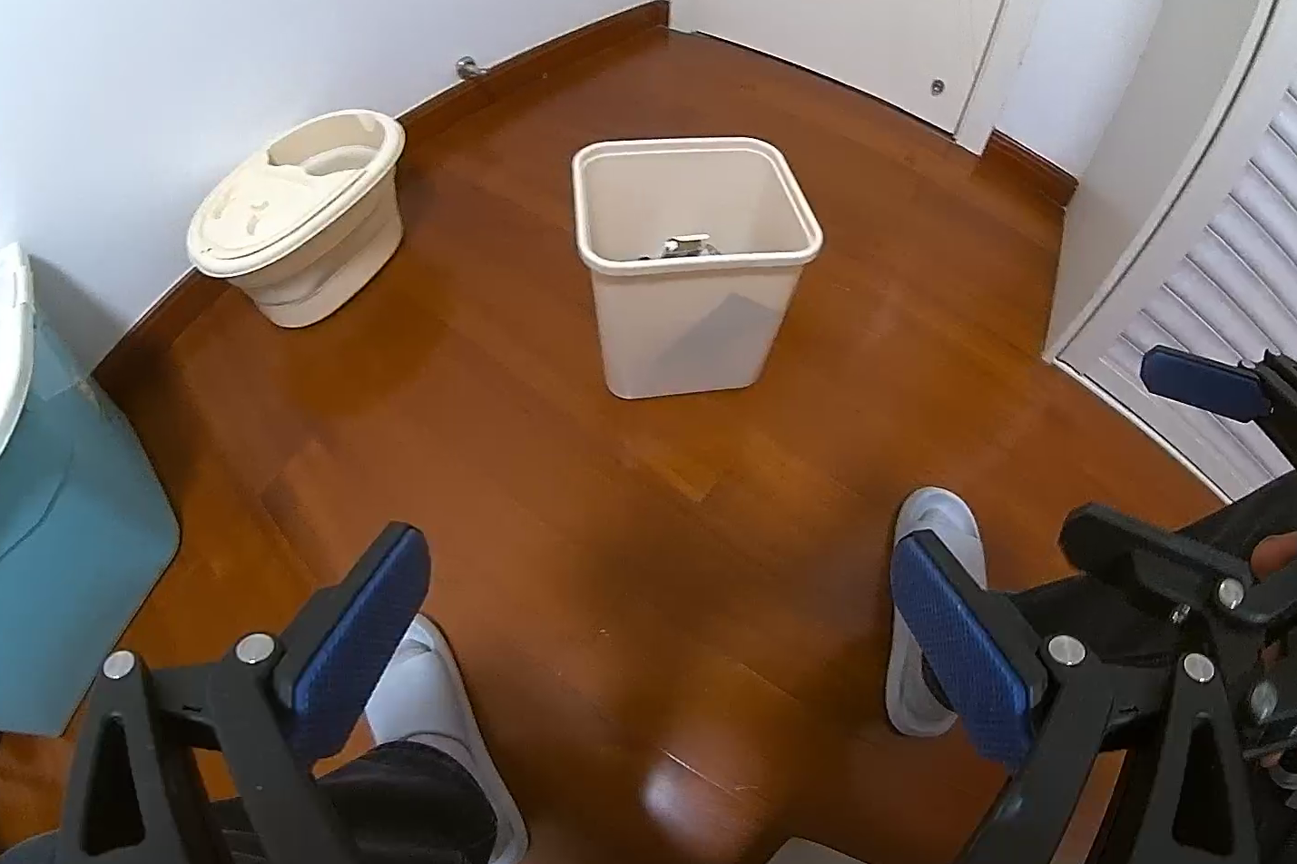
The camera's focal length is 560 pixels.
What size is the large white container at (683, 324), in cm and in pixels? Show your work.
Physical span ≈ 30.6 cm
Opposite edges: (689, 139), (715, 389)
Span in the image = √((715 - 689)² + (389 - 139)²) = 251 px
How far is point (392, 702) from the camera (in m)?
0.423
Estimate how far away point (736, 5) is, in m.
1.268
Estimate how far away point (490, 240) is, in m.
0.860
